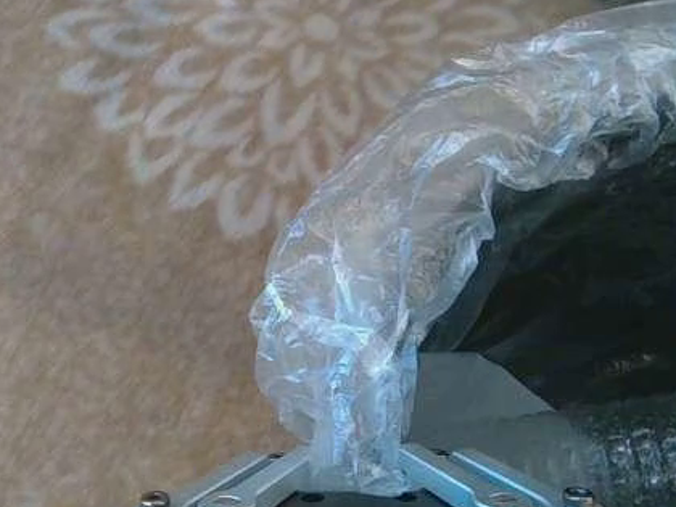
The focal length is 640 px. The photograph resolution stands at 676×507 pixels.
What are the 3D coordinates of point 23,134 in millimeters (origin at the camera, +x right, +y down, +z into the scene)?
(-244, -92, 486)

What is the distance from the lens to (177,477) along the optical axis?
416 mm

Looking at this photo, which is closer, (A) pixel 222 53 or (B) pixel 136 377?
(B) pixel 136 377

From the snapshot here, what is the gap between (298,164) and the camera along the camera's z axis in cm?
52.9

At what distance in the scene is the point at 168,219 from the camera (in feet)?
1.592

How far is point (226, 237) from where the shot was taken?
1.609 feet

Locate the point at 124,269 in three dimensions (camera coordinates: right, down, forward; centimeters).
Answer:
(-15.8, 1.2, 46.3)

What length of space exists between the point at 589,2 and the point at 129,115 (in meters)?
0.480

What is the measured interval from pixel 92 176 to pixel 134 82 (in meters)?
0.092

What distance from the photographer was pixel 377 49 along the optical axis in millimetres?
592

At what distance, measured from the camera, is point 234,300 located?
0.473 metres

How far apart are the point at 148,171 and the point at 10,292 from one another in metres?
0.137

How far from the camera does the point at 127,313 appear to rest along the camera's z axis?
0.451 meters

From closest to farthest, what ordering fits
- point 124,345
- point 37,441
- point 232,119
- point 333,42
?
point 37,441 < point 124,345 < point 232,119 < point 333,42

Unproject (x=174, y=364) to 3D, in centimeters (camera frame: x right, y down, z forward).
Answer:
(-11.7, 8.0, 44.5)

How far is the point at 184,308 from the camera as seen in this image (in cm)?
46.2

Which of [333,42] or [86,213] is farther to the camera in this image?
[333,42]

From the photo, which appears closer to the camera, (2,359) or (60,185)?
(2,359)

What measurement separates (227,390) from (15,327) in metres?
0.155

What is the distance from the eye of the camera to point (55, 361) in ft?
1.403

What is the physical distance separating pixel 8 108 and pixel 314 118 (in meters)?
0.245

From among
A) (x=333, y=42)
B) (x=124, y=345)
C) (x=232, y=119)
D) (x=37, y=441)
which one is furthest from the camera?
(x=333, y=42)

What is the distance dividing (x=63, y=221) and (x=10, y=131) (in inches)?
3.45
